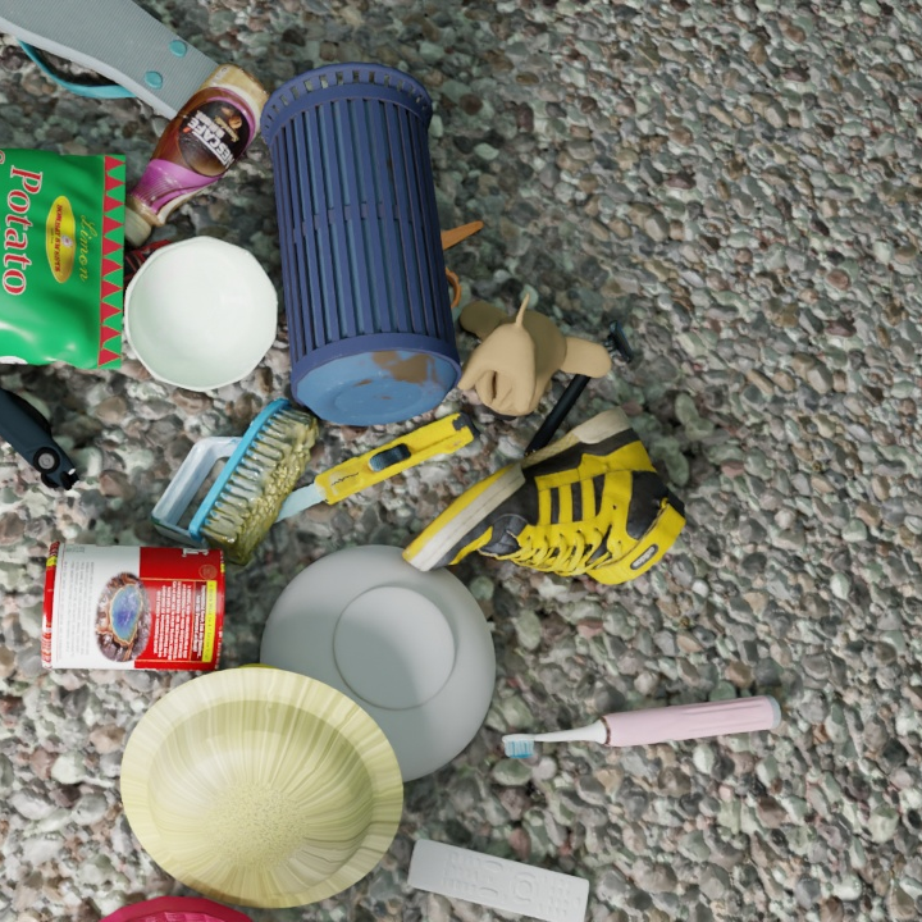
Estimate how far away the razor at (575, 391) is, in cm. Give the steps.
Edges: (621, 323), (525, 456)
Real span across the view ~ 13.7 cm
Apparent span = sqrt((621 - 525)**2 + (456 - 323)**2) = 164 px
Focal length ~ 1180 px
Distance from the camera = focal length * real span / apparent span = 1180 * 13.7 / 164 = 98.6 cm
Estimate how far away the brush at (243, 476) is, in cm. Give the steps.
Edges: (287, 400), (194, 545)
Real span across the view ~ 13.0 cm
Apparent span = sqrt((287 - 194)**2 + (545 - 400)**2) = 172 px
Distance from the camera = focal length * real span / apparent span = 1180 * 13.0 / 172 = 89.2 cm
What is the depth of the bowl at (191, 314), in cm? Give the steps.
Edges: (201, 236), (201, 391)
Real span across the view ~ 11.9 cm
Apparent span = 391 - 236 = 155 px
Distance from the camera = focal length * real span / apparent span = 1180 * 11.9 / 155 = 90.6 cm
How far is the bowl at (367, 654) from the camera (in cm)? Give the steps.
Edges: (297, 575), (481, 725)
Real span across the view ~ 17.2 cm
Apparent span = sqrt((481 - 297)**2 + (725 - 575)**2) = 237 px
Distance from the camera = focal length * real span / apparent span = 1180 * 17.2 / 237 = 85.6 cm
